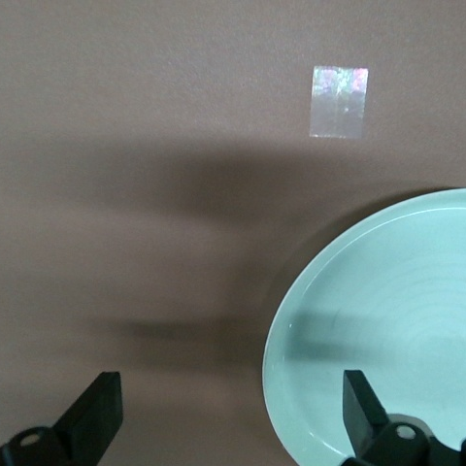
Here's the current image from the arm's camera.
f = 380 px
(1) up or down, end-effector frame, gripper line to the pale green plate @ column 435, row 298, how far
I need it in cm. Return JSON. Positive means up.
Solution: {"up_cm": 2.8}
(2) How far forward is the pale green plate, measured from the fingertips along where the gripper points? I need it in cm. Return JSON.
Solution: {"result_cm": 3.0}
(3) How far is it, along the gripper's heading, from the fingertips to the small pale scrap? I need it in cm. Return JSON.
Solution: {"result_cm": 1.2}
